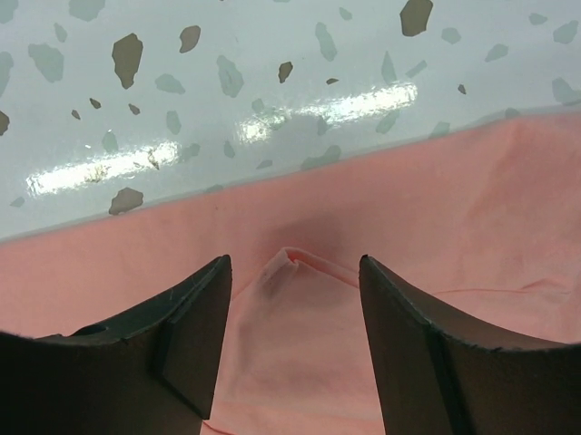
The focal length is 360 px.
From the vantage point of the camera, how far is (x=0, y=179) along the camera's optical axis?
0.185m

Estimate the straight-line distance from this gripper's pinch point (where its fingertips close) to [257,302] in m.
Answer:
0.051

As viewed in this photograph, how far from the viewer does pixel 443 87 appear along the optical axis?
0.175 meters

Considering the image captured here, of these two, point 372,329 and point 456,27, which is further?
point 456,27

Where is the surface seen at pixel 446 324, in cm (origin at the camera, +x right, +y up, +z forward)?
(3.3, -2.2, 7.8)

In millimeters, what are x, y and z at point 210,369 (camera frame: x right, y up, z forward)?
(-28, -47, 114)

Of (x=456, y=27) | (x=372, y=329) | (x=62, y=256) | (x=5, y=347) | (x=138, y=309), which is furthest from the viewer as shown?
(x=62, y=256)

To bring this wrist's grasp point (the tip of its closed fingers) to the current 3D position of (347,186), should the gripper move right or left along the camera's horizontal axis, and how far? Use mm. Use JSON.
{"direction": "right", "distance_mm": 27}

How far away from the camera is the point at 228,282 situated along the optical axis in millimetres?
142

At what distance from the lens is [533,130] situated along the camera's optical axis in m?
0.179

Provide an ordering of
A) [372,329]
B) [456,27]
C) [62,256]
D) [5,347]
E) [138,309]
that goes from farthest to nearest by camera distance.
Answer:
[62,256] → [456,27] → [372,329] → [138,309] → [5,347]

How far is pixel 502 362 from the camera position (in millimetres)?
47

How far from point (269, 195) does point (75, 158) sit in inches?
4.00

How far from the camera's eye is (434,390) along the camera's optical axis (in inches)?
2.70

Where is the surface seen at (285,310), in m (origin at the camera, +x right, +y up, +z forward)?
(-0.007, -0.046, 0.190)

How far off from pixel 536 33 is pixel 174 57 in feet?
0.575

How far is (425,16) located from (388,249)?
11.6 cm

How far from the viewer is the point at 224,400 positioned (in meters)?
0.195

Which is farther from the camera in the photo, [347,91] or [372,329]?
[347,91]

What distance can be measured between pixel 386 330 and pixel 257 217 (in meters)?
0.102

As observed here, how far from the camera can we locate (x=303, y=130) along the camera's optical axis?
0.591 ft

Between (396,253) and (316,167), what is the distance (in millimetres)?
64

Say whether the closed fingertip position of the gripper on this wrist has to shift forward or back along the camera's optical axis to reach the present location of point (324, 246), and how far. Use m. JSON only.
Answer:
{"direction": "forward", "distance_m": 0.041}

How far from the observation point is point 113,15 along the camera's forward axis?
168mm

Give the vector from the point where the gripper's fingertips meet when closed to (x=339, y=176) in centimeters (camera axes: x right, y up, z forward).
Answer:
(2.3, 4.2, 3.4)

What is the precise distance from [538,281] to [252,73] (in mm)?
191
